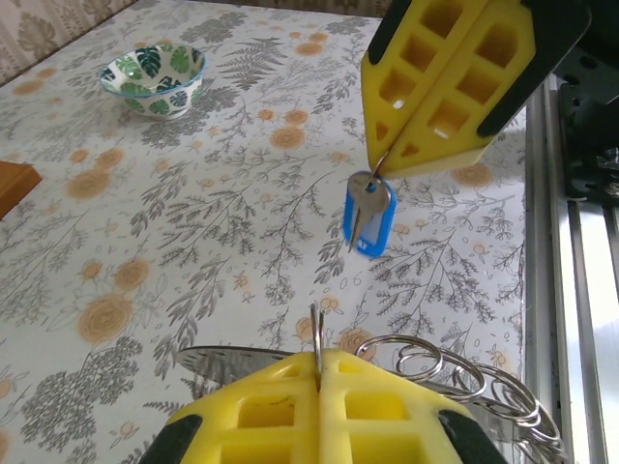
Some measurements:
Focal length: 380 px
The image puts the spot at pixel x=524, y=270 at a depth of 30.7cm.
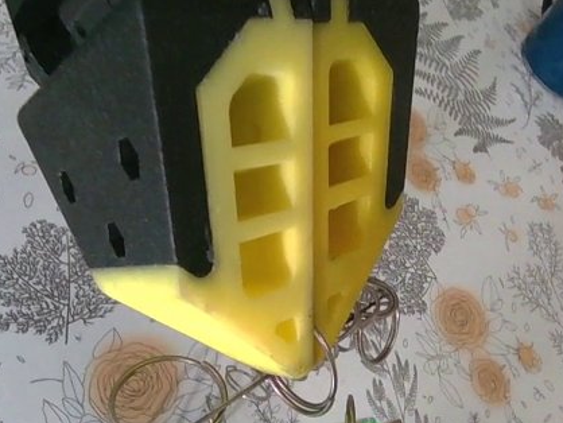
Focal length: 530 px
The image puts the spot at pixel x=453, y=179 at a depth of 37.3cm.
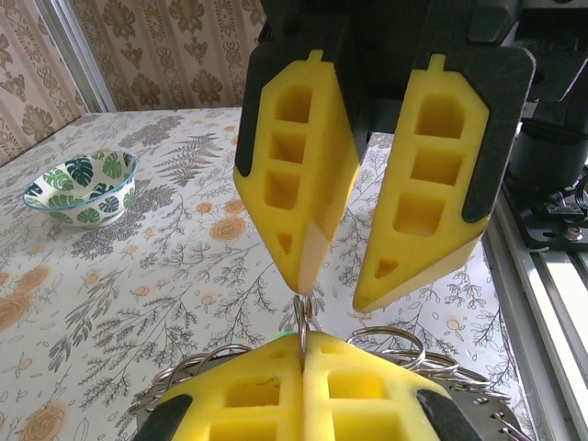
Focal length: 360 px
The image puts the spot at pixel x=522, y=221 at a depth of 33.5cm.
